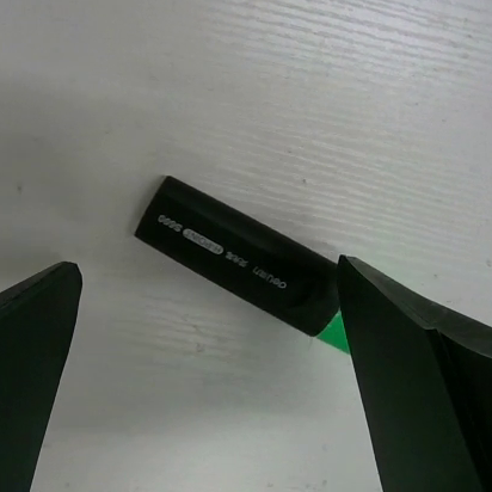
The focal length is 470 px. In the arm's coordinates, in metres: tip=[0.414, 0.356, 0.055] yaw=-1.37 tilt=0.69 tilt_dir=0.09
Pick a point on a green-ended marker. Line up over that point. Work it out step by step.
Green-ended marker: pixel (217, 241)
Spot straight below the gripper: (206, 261)
Error right in the image ~ 0.003 m
Error up in the image ~ 0.006 m
Image right, in the arm's axes = (cos(yaw), sin(yaw)) = (cos(-1.37), sin(-1.37)) = (0.199, -0.980)
Image up, in the arm's axes = (-sin(yaw), cos(yaw)) = (0.980, 0.199)
Move = error right * image right + error up * image up = 0.003 * (0.199, -0.980) + 0.006 * (0.980, 0.199) = (0.006, -0.002) m
New position = tip + move = (0.414, 0.356) + (0.006, -0.002) = (0.420, 0.354) m
Distance to move = sqrt(0.006**2 + (-0.002)**2) = 0.006 m
Lined up already (within 0.02 m)? 0.006 < 0.02, so yes
